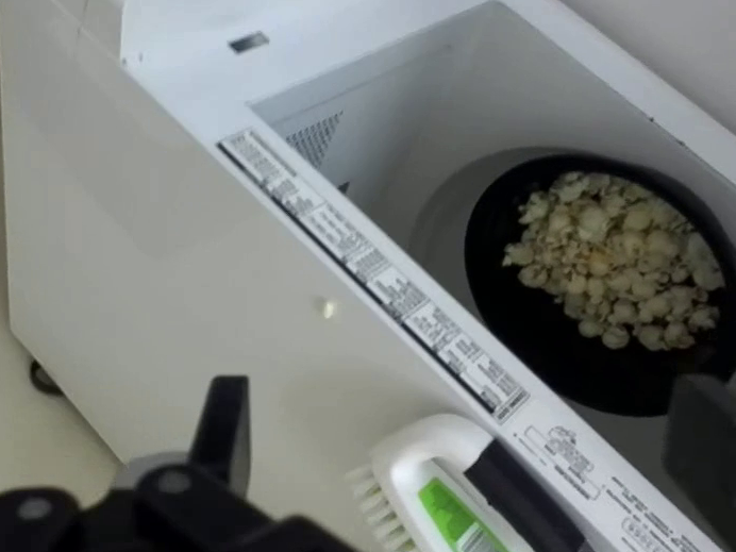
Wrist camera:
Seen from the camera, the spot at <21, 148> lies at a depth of 45 centimeters.
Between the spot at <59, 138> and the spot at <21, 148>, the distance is 5 centimeters.
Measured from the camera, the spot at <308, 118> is 42 centimeters away.
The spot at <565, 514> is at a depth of 28 centimeters.
